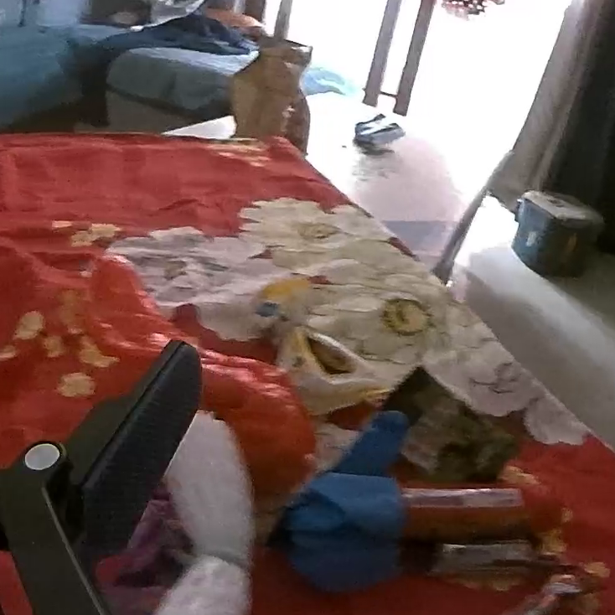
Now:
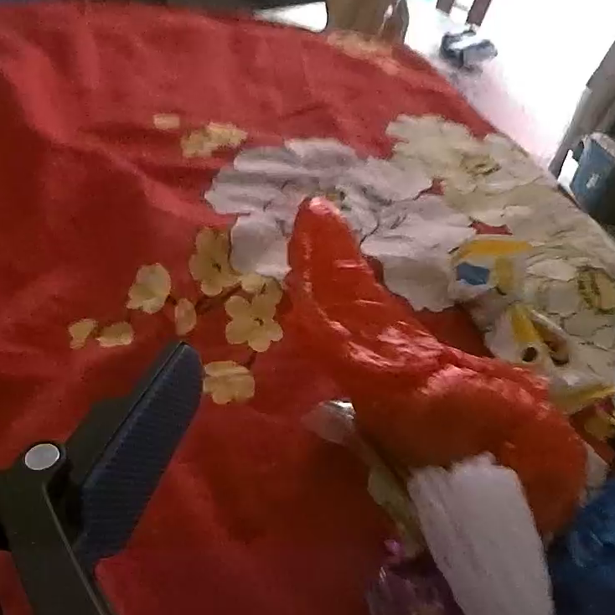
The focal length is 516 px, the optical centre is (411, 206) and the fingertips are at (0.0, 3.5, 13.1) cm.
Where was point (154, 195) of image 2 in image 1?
[43, 272]
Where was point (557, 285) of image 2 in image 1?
[360, 315]
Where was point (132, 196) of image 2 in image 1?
[27, 274]
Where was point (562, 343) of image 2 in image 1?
[345, 357]
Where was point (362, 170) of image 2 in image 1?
[208, 246]
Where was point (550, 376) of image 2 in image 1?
[311, 378]
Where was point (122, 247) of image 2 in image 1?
[17, 305]
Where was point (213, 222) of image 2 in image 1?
[80, 287]
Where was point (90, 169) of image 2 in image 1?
[0, 258]
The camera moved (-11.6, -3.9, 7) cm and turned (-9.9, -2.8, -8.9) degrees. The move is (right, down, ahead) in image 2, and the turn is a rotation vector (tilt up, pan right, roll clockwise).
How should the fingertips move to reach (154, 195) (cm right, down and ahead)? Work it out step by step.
In image 1: (43, 272)
Lens distortion: too large to triangulate
Depth ~ 22.8 cm
Right of the camera ~ -12.4 cm
Down from the camera ~ -0.5 cm
Offset = (right, down, depth) - fingertips = (-12.4, -0.5, 22.8) - (0.0, 3.5, 13.1) = (-12.4, -4.0, 9.7) cm
Would the fingertips close on that exact spot? no
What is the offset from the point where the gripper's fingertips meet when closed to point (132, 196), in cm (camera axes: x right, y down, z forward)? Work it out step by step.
In image 1: (27, 274)
Lens distortion: large, but it mostly cancels out here
Corrected for the turn = (27, 274) rotated by (9.9, 2.8, 8.9) degrees = (65, 128)
Disparity in y = 128 - 196 = -68 px
Pixels from centre = 128 - 206 = -78 px
Depth = (focal length * move down - pixels from centre * move ahead) / disparity = (516 * (-3.9) - (-78) * 7) / (-68) = (-2012.4 - (-546)) / (-68) = -1466.4 / (-68) = 21.6 cm
Right of the camera ~ -13.0 cm
Down from the camera ~ -0.5 cm
Offset = (right, down, depth) - fingertips = (-13.0, -0.5, 21.6) - (0.0, 3.5, 13.1) = (-13.0, -4.0, 8.5) cm
Would the fingertips close on that exact spot? no
